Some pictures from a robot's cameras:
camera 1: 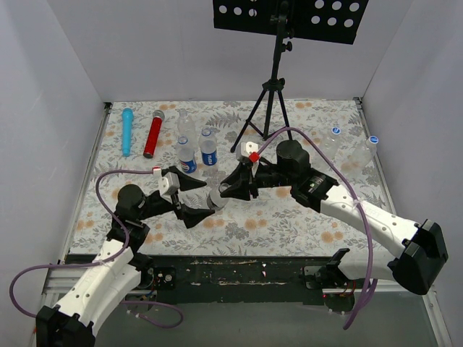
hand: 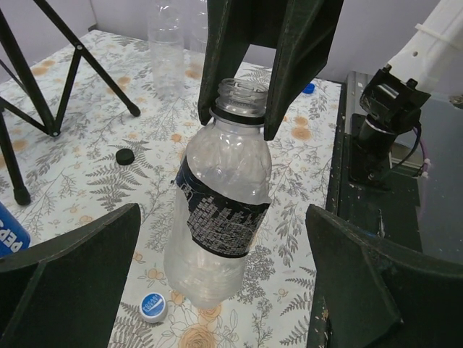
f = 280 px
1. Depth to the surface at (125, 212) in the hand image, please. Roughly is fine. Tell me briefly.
129 mm or so.
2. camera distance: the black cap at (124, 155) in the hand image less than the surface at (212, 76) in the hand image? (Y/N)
N
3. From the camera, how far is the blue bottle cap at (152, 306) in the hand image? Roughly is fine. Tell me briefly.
Around 312 mm.
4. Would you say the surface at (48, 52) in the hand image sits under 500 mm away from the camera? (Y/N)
N
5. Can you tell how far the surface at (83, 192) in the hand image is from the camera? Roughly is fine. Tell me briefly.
Its depth is about 427 mm.
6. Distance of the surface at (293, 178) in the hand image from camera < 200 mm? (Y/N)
N
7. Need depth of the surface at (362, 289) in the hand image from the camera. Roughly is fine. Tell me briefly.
Around 90 mm.
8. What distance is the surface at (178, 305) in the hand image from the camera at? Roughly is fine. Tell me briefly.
Depth: 329 mm.
